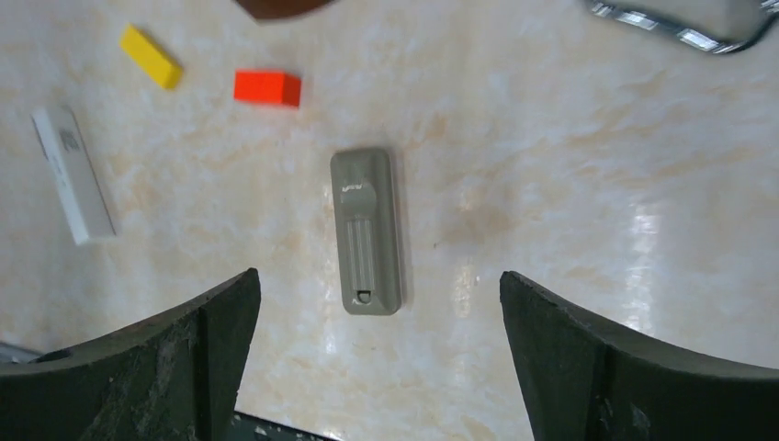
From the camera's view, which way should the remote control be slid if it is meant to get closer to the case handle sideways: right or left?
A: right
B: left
A
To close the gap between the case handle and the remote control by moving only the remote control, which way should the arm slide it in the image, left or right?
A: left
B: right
B
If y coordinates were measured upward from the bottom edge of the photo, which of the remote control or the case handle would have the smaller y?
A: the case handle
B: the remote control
B
